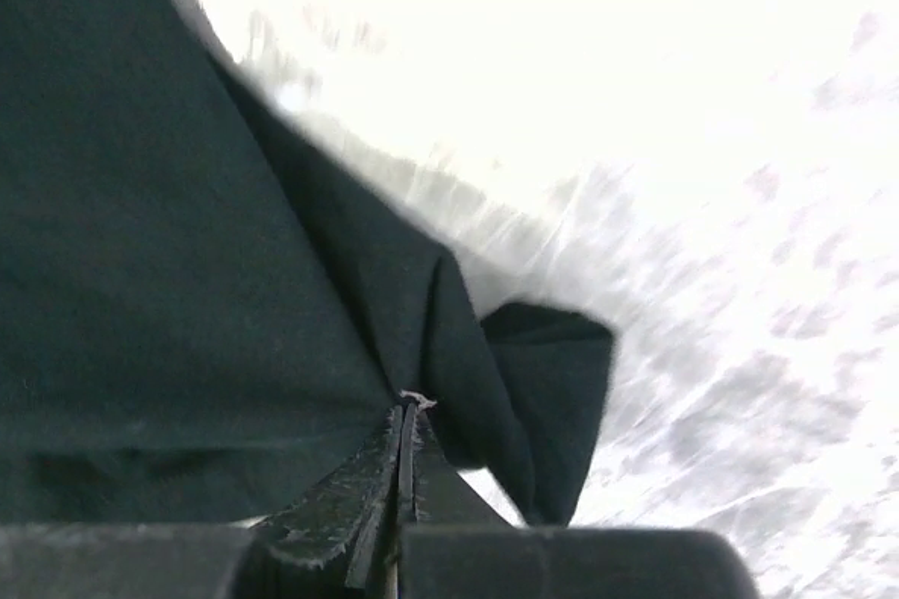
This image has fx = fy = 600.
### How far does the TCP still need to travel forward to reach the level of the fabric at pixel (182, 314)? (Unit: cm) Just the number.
4.8

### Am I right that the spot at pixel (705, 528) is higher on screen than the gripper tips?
no

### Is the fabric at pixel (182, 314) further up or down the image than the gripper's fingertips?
up

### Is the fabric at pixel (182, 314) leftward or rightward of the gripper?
left

